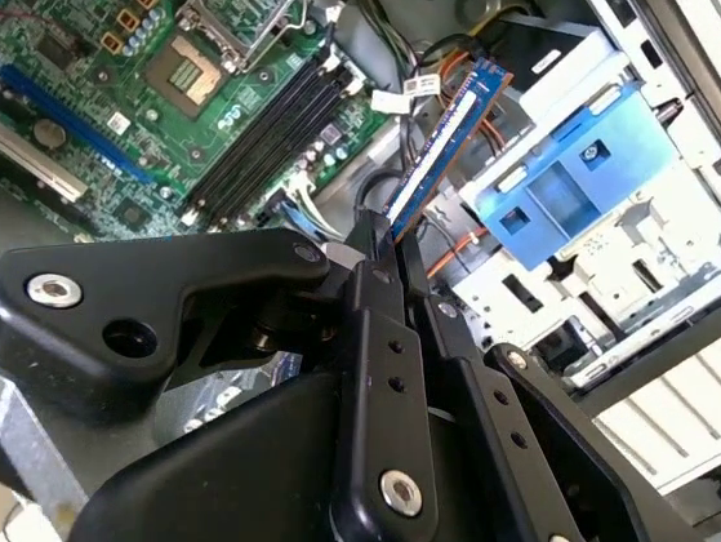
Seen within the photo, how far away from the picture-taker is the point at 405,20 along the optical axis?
1.093 ft

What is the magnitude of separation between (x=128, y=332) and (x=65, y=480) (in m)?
0.02

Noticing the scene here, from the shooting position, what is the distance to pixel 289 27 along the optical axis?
0.33 metres

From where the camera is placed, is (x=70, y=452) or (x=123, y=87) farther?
(x=123, y=87)

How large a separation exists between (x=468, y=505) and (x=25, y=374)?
63mm

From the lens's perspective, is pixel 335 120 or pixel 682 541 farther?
pixel 335 120

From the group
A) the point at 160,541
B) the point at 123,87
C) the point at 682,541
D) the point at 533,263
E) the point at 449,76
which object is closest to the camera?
the point at 160,541

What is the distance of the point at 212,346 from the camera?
99mm

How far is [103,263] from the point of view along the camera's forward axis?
0.08 metres

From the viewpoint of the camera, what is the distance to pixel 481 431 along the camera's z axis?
3.29 inches

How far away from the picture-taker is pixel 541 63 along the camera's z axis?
0.22m

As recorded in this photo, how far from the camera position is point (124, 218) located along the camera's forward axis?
386 mm

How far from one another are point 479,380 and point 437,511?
0.04 meters

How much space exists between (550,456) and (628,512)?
20 millimetres

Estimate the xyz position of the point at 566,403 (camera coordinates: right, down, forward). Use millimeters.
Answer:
(44, 28, 108)

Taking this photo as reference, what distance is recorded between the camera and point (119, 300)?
73 mm

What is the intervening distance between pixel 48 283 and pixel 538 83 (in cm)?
20.3

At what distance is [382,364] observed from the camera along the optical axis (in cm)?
8.5

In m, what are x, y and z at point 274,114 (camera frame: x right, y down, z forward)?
(-0.059, -0.108, 0.348)

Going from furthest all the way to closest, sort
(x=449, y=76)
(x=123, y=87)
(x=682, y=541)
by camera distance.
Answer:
(x=123, y=87) → (x=449, y=76) → (x=682, y=541)

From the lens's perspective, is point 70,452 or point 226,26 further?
point 226,26

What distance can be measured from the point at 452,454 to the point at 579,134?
0.18 meters

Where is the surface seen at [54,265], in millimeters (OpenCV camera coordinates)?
(-44, -1, 73)
